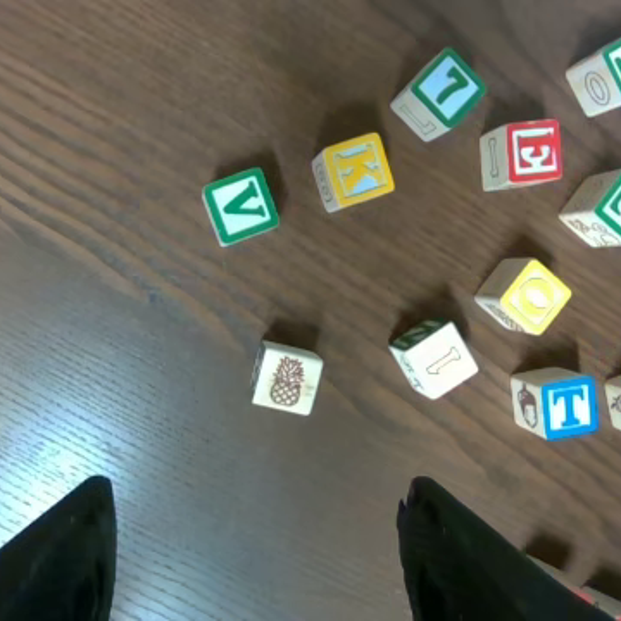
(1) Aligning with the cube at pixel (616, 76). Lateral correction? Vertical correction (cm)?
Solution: 18.7 centimeters right; 5.5 centimeters up
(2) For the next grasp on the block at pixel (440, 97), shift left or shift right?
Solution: right
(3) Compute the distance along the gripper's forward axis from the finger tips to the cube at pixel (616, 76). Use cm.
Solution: around 24.0 centimeters
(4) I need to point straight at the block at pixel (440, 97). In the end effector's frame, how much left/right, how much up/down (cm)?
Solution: 9.3 centimeters right; 4.6 centimeters up
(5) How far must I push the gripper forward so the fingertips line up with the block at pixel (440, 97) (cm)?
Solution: around 22.6 centimeters
